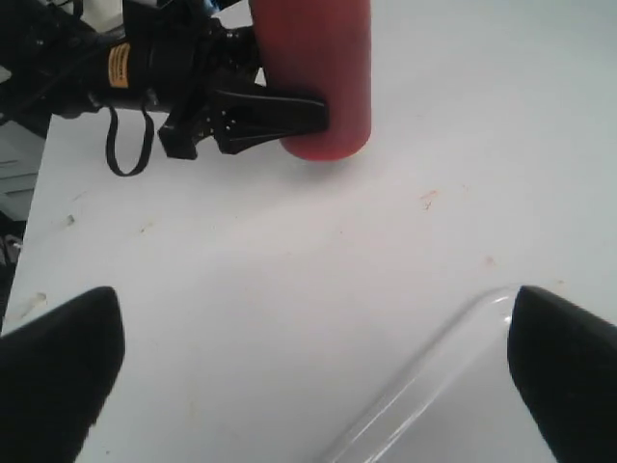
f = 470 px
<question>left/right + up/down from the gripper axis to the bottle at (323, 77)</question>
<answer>right by 0.4 in, then up by 1.9 in</answer>
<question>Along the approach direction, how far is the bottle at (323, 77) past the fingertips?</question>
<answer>approx. 7.8 in</answer>
